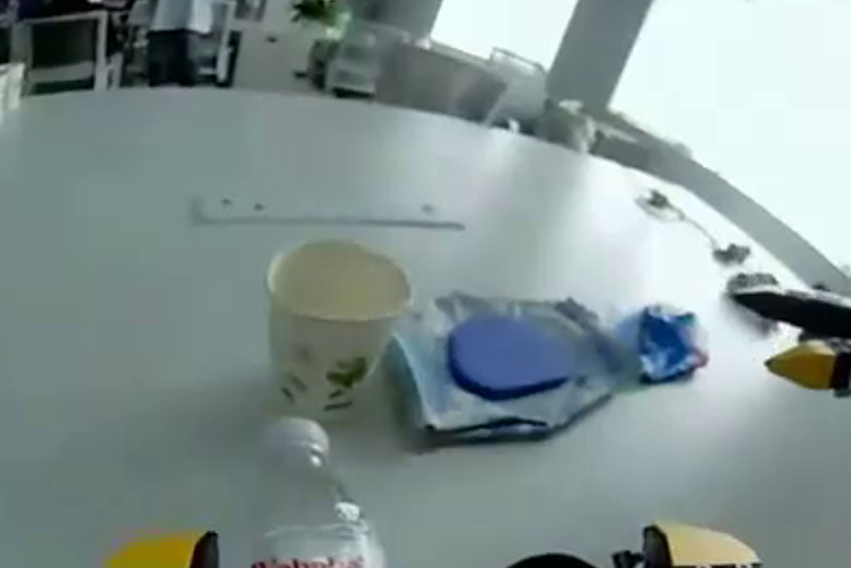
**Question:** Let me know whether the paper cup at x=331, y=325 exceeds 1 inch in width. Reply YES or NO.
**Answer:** YES.

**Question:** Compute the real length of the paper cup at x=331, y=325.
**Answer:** 8.9 centimetres.

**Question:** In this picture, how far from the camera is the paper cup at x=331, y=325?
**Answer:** 19.6 centimetres.

